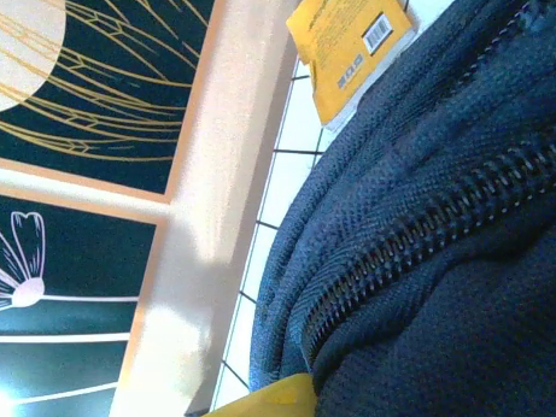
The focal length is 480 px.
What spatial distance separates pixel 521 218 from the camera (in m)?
0.067

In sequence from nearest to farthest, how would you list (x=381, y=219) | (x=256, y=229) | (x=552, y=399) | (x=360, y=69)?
(x=552, y=399), (x=381, y=219), (x=360, y=69), (x=256, y=229)

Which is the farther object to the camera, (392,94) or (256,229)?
(256,229)

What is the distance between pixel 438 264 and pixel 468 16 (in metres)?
0.043

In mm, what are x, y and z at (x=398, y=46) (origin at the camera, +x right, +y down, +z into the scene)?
(119, -159, 463)

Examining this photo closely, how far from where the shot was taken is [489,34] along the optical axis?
7.7 centimetres

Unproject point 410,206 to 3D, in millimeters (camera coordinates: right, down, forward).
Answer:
(21, 0, 73)

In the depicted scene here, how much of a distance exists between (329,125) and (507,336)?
48.9 centimetres

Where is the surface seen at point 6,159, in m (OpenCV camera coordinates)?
(-0.317, -0.057, 0.585)

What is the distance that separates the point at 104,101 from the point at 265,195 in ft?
0.775

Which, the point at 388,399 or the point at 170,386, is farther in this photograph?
the point at 170,386

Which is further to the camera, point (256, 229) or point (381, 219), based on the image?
point (256, 229)

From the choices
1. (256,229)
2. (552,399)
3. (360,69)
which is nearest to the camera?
(552,399)

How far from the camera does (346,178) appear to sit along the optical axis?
0.280 feet

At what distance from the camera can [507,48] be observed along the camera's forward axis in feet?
0.242

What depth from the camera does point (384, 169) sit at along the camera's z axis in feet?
0.256

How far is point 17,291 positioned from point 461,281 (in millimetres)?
653

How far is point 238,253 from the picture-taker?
27.77 inches

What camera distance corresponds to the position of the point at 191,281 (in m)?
0.711

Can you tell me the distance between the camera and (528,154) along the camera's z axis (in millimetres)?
66

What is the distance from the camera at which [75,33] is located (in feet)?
1.961

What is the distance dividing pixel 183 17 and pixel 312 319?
0.645 m

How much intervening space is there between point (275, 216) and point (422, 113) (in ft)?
1.774
